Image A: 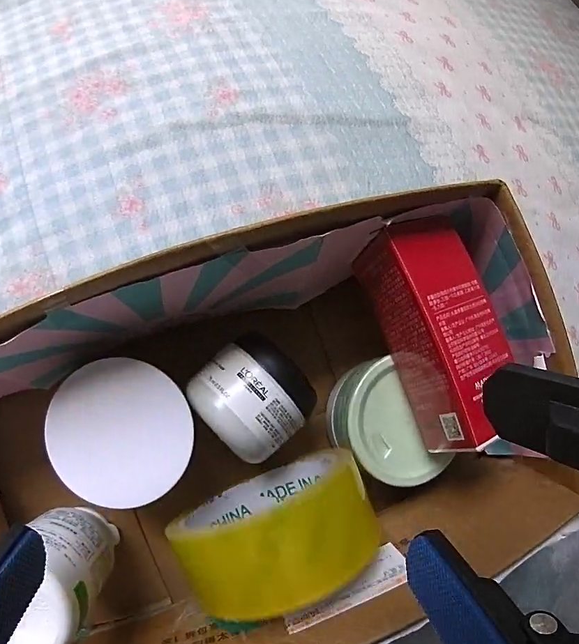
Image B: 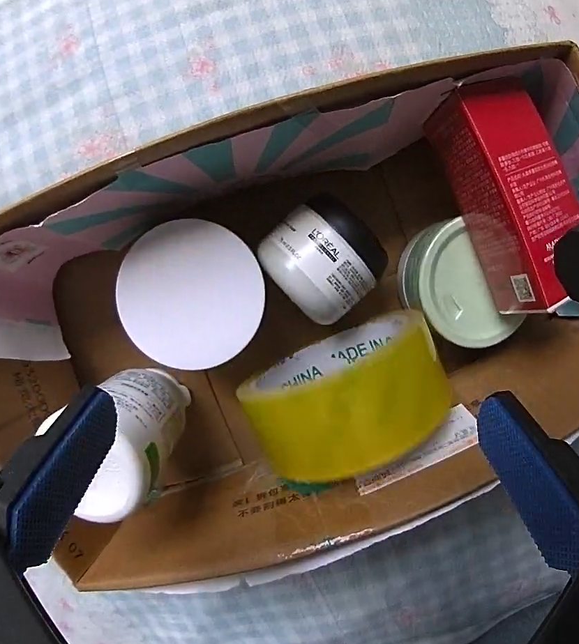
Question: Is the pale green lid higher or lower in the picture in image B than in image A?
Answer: higher

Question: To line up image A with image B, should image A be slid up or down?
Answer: up

